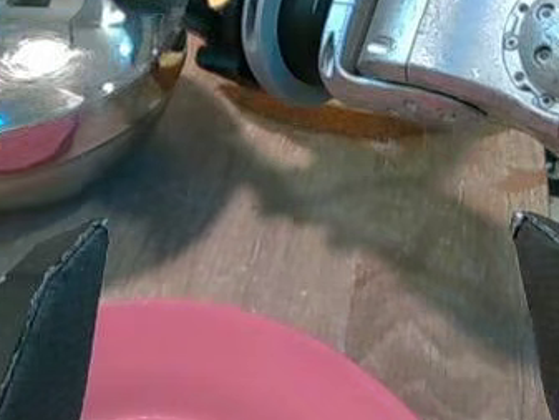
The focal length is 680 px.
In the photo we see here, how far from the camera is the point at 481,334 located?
0.883ft

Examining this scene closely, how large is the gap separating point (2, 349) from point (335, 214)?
9.63 inches

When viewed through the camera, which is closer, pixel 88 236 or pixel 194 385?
pixel 88 236

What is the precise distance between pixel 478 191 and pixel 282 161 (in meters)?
0.095

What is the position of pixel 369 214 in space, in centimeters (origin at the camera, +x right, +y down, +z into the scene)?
(4.1, 0.2, 31.4)

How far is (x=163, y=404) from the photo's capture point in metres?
0.234

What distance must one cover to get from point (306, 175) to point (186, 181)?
5.9 cm

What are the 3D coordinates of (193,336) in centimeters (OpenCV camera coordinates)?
(-3.0, 4.3, 23.4)

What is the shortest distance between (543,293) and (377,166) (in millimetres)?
239

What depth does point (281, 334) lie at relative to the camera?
9.18 inches

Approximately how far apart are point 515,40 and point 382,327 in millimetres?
121

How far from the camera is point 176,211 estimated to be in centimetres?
31.4

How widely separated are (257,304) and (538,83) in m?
0.136

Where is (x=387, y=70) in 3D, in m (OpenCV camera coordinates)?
(0.035, -0.046, 0.221)

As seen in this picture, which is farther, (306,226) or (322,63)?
(306,226)

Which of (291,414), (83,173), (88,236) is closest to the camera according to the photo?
(88,236)

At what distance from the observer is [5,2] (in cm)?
35.0

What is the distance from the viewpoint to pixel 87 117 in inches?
10.34

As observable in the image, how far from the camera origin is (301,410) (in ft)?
0.739

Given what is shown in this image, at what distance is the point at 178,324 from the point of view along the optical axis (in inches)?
9.24

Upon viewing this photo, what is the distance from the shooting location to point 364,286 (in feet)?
0.932

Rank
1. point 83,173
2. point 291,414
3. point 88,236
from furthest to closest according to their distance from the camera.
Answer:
point 83,173 > point 291,414 > point 88,236

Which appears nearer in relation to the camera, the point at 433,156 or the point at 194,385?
the point at 194,385
